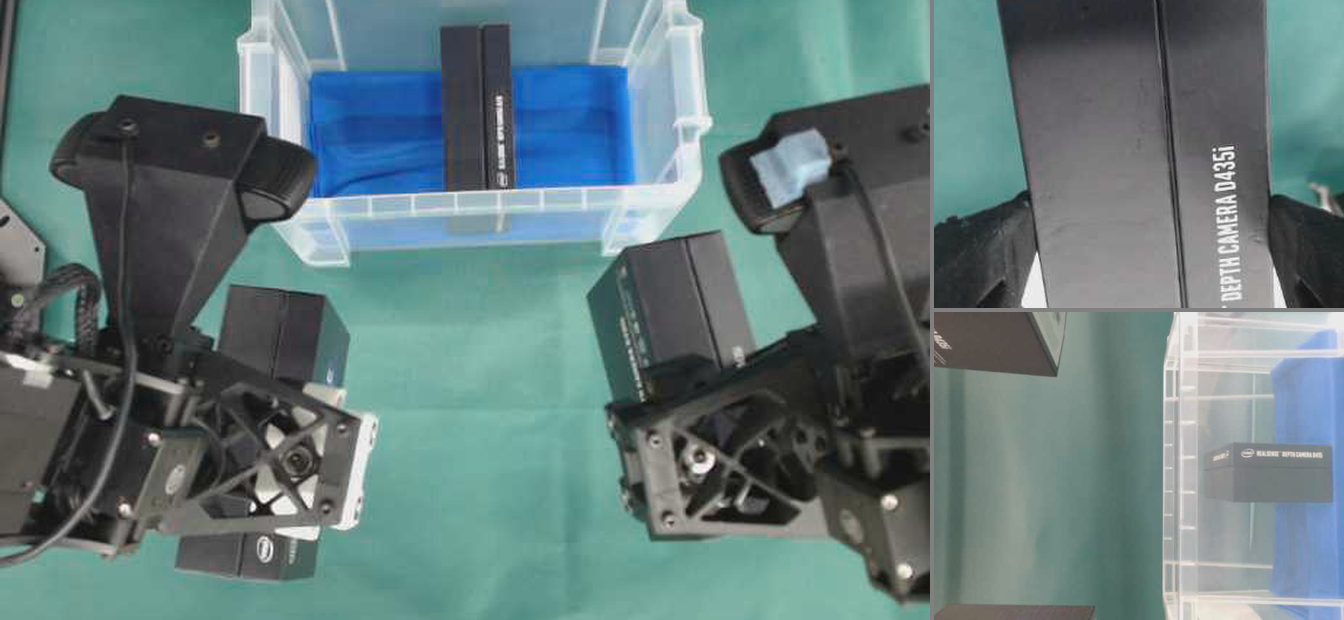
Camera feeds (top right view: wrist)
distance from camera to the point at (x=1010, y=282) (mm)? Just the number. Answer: 147
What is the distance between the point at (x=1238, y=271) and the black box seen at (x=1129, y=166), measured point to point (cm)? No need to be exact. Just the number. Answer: 3
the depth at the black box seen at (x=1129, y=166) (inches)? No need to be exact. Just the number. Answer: 6
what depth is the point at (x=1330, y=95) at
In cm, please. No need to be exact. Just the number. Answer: 50
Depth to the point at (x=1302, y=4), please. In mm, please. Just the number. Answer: 467
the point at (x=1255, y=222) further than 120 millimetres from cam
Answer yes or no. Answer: yes
